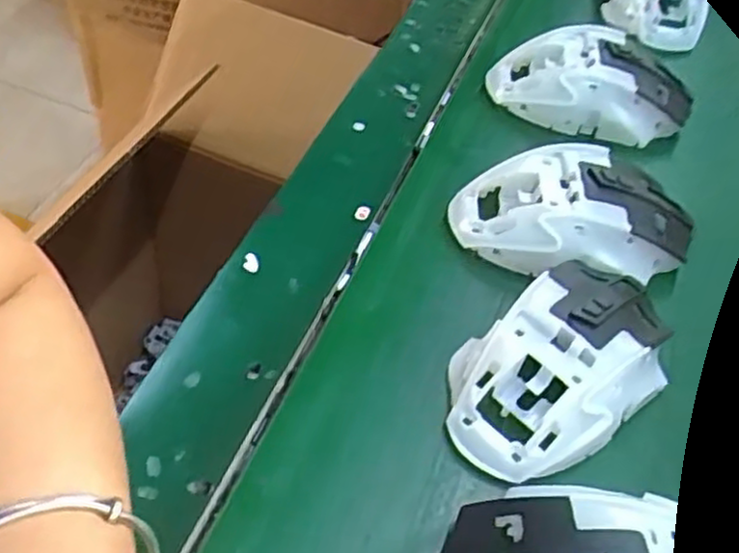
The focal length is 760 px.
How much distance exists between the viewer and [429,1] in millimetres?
496

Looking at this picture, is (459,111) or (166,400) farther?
(459,111)

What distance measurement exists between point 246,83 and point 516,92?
0.49 meters

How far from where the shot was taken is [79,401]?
0.24m

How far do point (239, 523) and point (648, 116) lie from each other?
0.31 metres

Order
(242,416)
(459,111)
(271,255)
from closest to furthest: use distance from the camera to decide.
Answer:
(242,416)
(271,255)
(459,111)

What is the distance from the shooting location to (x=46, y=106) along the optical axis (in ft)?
4.74

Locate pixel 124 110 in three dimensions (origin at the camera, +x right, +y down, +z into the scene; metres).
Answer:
(-0.350, -0.238, 1.092)

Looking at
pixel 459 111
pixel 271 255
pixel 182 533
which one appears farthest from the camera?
pixel 459 111

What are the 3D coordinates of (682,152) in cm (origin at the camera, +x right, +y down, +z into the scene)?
(18.1, -7.2, 44.2)

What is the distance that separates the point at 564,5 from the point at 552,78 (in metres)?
0.17

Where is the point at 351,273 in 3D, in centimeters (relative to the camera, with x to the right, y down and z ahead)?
(-0.8, -0.2, 36.1)

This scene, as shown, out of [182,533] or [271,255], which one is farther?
[271,255]

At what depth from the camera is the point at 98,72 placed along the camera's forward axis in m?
1.08

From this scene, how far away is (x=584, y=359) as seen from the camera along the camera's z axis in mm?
297

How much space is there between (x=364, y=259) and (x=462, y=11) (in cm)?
20.9

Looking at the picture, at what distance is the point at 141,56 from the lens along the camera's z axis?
1031 mm

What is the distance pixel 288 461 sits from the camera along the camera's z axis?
300 millimetres

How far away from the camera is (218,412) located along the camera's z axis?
298mm

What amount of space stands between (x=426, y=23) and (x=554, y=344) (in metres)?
0.26

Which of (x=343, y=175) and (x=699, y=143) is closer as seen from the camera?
(x=343, y=175)

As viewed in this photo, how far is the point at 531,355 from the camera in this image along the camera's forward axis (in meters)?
0.30

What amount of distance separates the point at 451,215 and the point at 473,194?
0.048 ft
